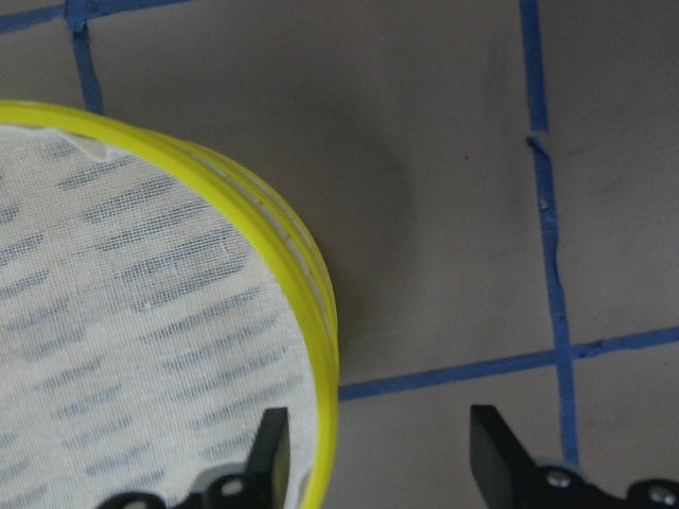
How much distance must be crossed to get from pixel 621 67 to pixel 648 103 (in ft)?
0.086

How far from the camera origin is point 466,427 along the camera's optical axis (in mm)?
306

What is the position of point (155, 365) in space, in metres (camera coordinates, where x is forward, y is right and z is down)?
(0.205, -0.077, 0.046)

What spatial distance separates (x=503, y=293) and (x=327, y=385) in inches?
6.38

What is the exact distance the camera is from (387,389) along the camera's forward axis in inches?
11.85

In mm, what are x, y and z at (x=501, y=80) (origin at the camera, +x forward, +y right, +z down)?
(275, 89, -97)

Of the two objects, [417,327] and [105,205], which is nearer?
[105,205]

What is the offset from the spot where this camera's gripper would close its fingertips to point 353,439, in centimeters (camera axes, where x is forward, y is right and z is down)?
(14.5, -0.4, 5.7)

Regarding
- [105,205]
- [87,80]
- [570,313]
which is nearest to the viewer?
[105,205]

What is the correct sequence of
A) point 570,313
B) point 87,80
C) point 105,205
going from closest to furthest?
point 105,205 → point 87,80 → point 570,313

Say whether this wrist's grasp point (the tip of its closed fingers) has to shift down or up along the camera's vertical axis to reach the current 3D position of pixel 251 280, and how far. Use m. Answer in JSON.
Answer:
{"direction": "up", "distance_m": 0.047}

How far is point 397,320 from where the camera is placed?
295 millimetres

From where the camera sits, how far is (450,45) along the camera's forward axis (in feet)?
0.889

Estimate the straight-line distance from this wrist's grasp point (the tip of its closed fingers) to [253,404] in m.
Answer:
0.069

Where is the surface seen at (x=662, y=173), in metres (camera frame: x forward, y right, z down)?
(0.286, 0.187, -0.047)

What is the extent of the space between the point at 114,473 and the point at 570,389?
0.842ft

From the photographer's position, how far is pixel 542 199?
286 millimetres

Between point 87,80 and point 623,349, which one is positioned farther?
point 623,349

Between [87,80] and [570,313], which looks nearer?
[87,80]

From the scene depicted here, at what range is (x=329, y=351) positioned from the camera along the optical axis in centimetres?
17.3

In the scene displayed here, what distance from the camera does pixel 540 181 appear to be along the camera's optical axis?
284mm

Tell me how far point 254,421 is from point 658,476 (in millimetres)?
274

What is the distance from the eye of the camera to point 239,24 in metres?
0.266

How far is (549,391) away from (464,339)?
0.210ft

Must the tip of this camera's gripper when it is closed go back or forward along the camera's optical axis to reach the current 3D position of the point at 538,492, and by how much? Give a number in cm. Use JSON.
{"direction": "back", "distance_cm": 5.5}

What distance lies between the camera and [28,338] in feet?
0.661
